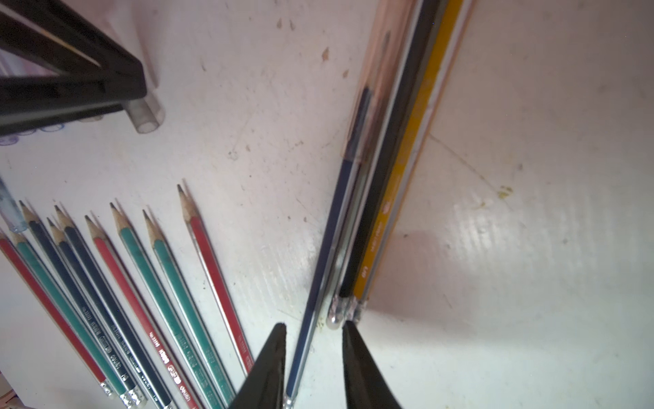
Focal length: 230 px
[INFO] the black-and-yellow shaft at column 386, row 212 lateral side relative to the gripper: Right
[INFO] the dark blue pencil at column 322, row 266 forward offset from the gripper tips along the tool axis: 1.9 centimeters
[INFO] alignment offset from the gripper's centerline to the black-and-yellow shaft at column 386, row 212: 2.6 centimeters right, then 4.6 centimeters up
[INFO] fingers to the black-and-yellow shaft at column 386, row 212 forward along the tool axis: 1.5 centimeters
